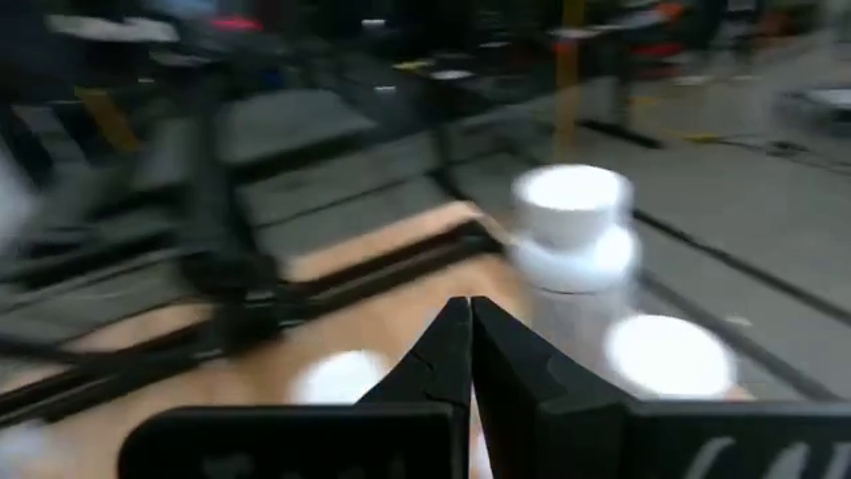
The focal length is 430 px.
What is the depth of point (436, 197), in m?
2.71
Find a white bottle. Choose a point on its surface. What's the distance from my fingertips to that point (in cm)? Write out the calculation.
Where the fingertips would meet: at (475, 312), depth ≈ 10.9 cm
White bottle: at (575, 248), depth ≈ 21.2 cm
Forward = object depth − fingertip depth = 21.2 − 10.9 = 10.3 cm
Right of the fingertips ≈ 5.9 cm
Down from the fingertips ≈ -1.4 cm
Straight-line distance = √(forward² + right² + down²) = √(10.3² + 5.9² + (-1.4)²) = 12.0 cm
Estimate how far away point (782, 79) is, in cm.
333.9
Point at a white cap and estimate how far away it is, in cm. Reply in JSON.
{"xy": [572, 197], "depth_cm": 21.2}
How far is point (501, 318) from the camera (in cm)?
8.9
